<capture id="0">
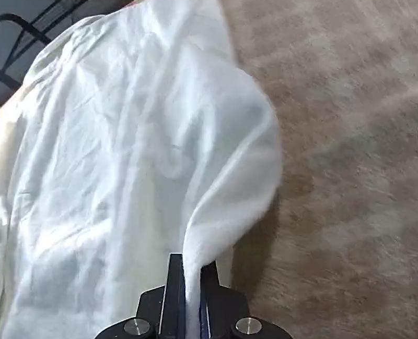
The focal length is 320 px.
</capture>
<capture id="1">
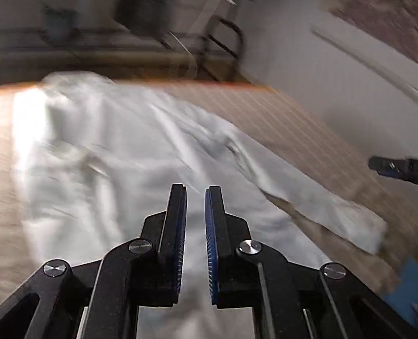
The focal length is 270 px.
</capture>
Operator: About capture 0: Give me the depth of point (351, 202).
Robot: Depth: 132 mm.
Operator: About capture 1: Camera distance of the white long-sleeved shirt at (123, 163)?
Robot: I'd say 375 mm.
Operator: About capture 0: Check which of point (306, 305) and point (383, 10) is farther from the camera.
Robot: point (383, 10)
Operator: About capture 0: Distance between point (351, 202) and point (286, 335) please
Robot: I get 77 mm.
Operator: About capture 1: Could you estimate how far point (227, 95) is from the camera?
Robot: It's roughly 685 mm from the lens.
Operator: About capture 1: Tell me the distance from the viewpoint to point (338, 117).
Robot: The camera is 1186 mm from point (338, 117).
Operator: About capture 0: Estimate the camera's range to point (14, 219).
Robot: Around 233 mm.
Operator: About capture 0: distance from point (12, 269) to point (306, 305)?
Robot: I get 213 mm.
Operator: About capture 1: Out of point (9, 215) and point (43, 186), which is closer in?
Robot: Point (9, 215), it seems.
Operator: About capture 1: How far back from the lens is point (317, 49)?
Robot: The camera is 1190 mm from point (317, 49).
